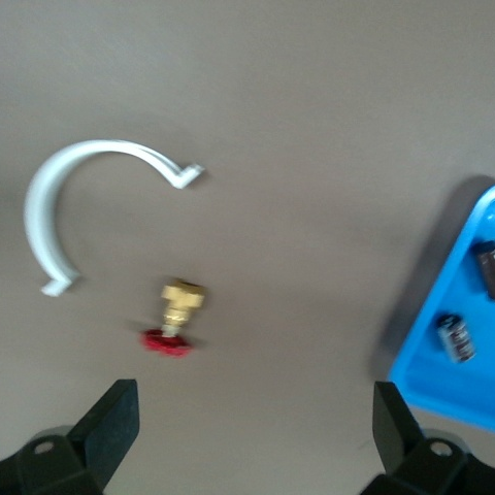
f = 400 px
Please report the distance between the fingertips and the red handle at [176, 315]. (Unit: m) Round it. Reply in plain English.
Close to 0.26 m.
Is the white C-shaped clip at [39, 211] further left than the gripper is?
yes
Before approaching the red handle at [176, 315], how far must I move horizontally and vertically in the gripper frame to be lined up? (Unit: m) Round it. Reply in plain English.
Move 0.10 m left and 0.02 m down.
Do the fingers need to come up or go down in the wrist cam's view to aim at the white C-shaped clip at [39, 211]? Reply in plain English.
The gripper should go up.
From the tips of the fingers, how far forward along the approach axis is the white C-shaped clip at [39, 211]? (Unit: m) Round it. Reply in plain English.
0.22 m.
